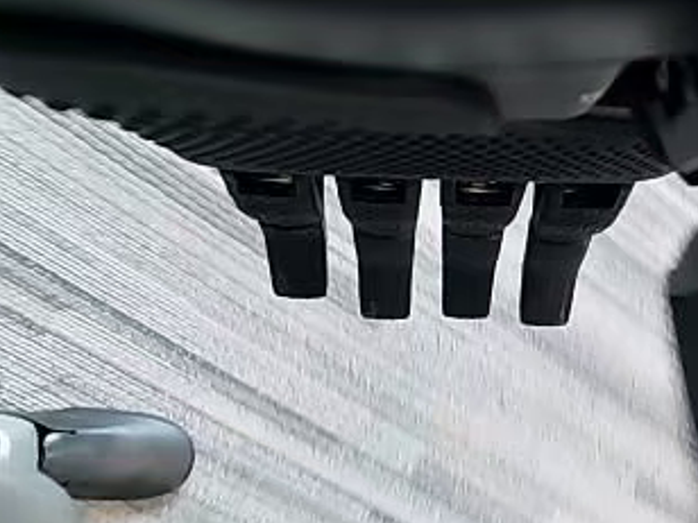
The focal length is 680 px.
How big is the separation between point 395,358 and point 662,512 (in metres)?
0.348

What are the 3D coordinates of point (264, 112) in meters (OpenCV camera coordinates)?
(-0.008, -0.015, 0.072)

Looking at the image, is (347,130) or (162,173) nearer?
(347,130)

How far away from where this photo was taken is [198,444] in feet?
1.967

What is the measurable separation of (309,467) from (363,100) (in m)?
0.583

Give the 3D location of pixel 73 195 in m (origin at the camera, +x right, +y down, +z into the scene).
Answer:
(-0.223, -0.052, 0.610)

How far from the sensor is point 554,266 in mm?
163

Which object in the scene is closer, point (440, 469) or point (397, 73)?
point (397, 73)

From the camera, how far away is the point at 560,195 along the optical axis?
0.130 metres

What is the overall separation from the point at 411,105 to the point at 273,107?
0.54 inches

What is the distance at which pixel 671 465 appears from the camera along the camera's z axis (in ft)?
2.292

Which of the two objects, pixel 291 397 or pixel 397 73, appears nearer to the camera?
pixel 397 73

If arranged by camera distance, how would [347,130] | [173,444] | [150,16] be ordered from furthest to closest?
1. [173,444]
2. [347,130]
3. [150,16]

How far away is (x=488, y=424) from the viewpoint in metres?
0.656

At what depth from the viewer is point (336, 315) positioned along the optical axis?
0.637 metres

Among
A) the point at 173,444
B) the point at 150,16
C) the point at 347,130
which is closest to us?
the point at 150,16

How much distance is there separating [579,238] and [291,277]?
2.82 inches

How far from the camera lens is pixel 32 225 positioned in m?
0.603

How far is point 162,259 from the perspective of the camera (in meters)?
0.615

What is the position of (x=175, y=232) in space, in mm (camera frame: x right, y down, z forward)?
(-146, -24, 621)

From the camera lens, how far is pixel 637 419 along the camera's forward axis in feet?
2.281

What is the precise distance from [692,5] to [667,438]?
755mm

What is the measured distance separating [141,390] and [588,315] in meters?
0.437
